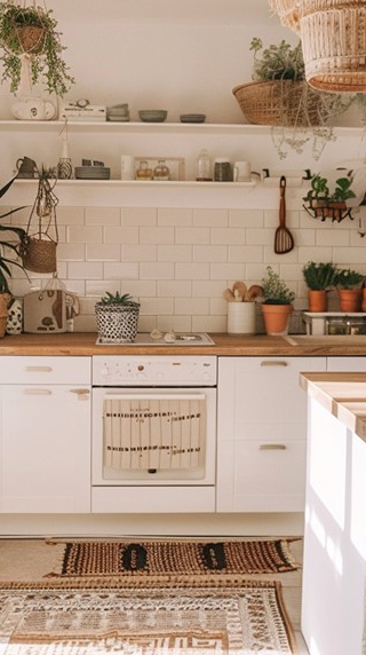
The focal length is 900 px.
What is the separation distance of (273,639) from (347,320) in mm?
2110

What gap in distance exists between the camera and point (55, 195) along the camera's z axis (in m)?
5.17

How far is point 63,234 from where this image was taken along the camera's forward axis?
5223mm

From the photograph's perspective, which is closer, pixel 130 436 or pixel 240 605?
pixel 240 605

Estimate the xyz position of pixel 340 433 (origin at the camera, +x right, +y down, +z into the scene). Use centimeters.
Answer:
(51, 35, 294)

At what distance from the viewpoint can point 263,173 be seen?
203 inches

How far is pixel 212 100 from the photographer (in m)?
5.21

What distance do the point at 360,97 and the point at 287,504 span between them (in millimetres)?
2224

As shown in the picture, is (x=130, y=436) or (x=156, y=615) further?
(x=130, y=436)

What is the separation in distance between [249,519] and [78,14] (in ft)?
9.57

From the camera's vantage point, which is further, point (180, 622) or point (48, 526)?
point (48, 526)

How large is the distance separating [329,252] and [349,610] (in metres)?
2.90

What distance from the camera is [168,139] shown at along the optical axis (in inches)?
205

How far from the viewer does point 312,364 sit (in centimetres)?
456

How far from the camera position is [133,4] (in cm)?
480

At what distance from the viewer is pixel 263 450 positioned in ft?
15.0

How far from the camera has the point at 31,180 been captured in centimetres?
498

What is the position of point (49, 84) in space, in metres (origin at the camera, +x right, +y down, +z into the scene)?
(-0.64, -1.16, 4.30)

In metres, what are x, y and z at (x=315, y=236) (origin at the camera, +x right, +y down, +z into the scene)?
(0.78, -0.54, 5.27)

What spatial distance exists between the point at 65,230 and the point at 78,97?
765 mm

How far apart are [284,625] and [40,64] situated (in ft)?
10.5
